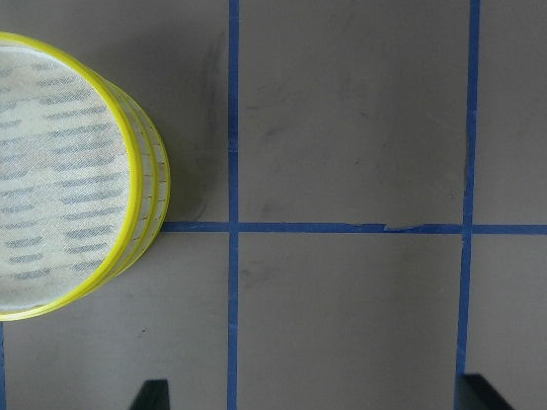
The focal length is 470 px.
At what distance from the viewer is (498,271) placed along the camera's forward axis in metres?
0.48

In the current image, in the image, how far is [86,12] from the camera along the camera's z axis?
46.2 cm

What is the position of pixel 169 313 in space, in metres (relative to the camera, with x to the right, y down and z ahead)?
(-0.107, 0.112, 0.484)

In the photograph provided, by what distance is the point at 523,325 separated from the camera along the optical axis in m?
0.48

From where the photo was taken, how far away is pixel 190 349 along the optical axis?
1.597 ft

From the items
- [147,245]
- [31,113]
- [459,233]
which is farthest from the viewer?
[459,233]

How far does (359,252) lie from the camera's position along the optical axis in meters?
0.48

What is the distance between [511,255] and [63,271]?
42.7cm

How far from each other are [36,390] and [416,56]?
0.52 m

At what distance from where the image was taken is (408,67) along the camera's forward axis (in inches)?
18.21

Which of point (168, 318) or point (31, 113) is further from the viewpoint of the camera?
point (168, 318)

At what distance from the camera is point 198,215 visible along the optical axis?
476 millimetres

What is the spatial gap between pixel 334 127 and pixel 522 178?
19.6 cm

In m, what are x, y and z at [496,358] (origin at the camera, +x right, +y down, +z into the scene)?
(0.233, 0.161, 0.484)

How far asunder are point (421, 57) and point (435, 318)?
0.27 metres

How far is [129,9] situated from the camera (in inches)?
18.16

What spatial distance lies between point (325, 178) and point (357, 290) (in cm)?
11.9

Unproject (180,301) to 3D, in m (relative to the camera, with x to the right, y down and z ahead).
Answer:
(-0.096, 0.099, 0.483)

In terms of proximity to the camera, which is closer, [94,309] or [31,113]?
[31,113]

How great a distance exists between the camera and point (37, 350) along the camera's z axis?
489 mm

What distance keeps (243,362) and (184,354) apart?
62 millimetres

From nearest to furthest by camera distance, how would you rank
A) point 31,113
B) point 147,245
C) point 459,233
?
1. point 31,113
2. point 147,245
3. point 459,233
